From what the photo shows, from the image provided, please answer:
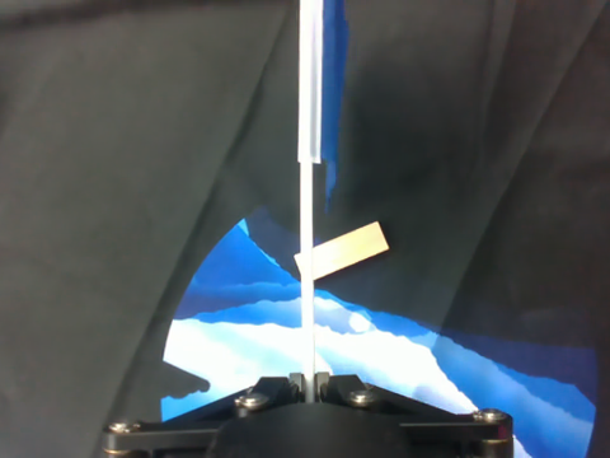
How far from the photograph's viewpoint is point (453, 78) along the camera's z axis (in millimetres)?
481

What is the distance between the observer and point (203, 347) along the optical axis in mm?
474

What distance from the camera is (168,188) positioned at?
478 mm

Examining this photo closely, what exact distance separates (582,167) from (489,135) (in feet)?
0.27

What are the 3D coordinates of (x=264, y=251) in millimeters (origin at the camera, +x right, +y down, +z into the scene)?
(-33, 18, 476)

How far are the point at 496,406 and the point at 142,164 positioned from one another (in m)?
0.35

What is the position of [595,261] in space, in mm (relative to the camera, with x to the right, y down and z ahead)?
(242, 27, 474)

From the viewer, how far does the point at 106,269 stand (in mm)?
475

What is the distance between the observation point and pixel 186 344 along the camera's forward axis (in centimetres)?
47.4

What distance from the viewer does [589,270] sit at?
474 mm

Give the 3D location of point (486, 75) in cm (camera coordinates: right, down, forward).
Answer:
(15.3, -12.9, 48.1)

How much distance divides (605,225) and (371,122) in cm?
21.3

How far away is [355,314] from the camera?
0.47 m

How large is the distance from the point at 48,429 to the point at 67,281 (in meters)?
0.12

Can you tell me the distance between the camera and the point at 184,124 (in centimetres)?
47.9

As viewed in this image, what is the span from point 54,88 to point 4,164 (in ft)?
0.24

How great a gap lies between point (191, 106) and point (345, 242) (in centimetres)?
17.1

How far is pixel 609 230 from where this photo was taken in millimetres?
475
